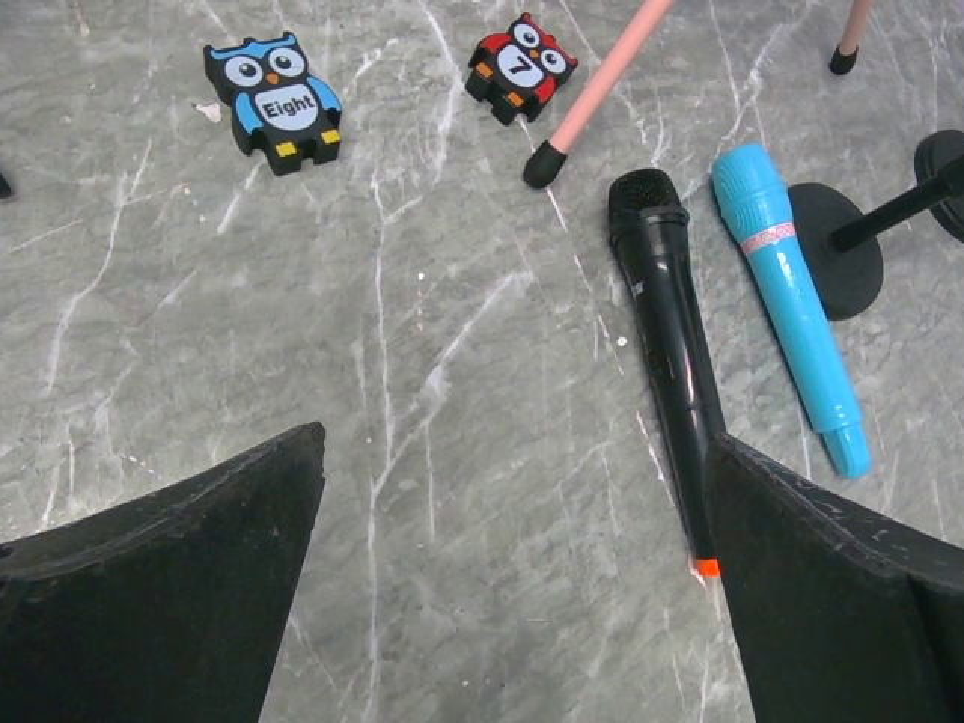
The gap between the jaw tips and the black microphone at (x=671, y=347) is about 9.6 inches.
